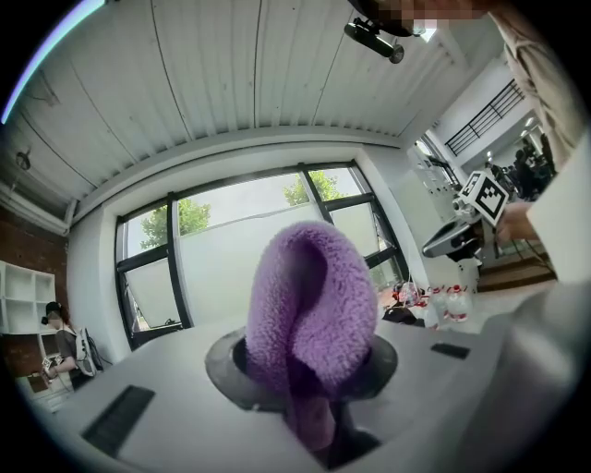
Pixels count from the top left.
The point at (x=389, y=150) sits 2.03 m from the camera.
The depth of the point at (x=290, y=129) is 1.45 m.
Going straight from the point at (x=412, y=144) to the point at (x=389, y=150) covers 0.70 m.
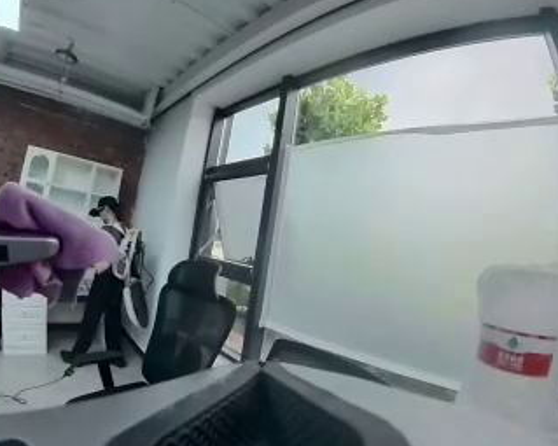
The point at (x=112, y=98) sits 2.73 m from the camera.
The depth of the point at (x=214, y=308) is 1.18 m.
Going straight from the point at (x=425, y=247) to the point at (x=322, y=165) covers 0.83 m.
